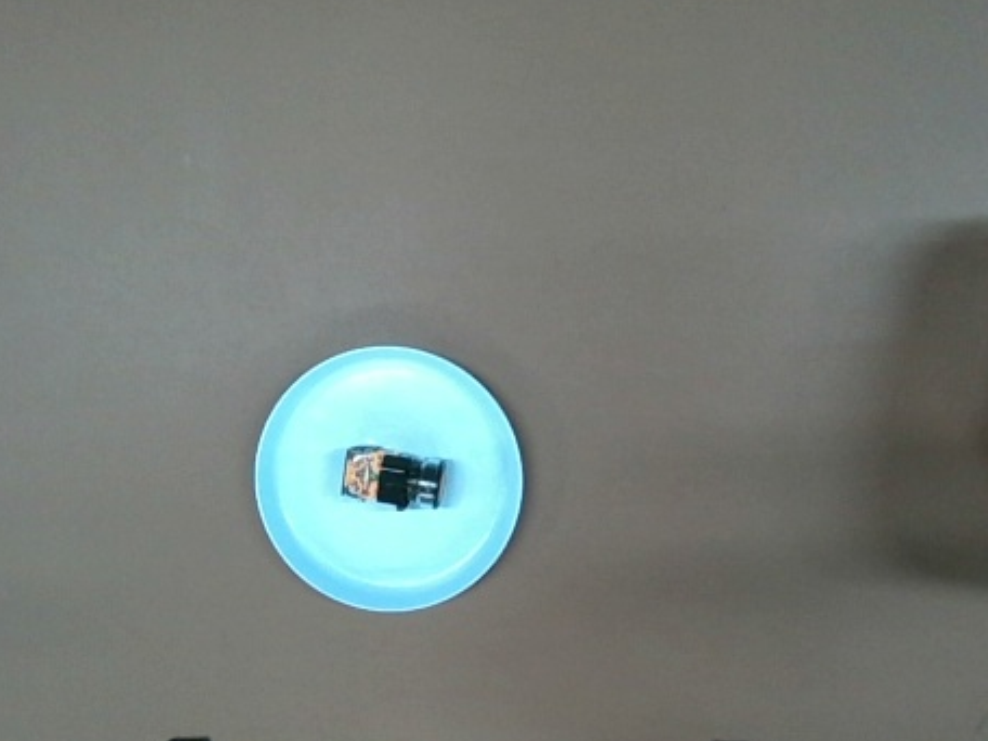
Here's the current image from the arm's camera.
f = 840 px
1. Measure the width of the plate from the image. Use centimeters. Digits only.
18.8
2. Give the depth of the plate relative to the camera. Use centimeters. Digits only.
59.1
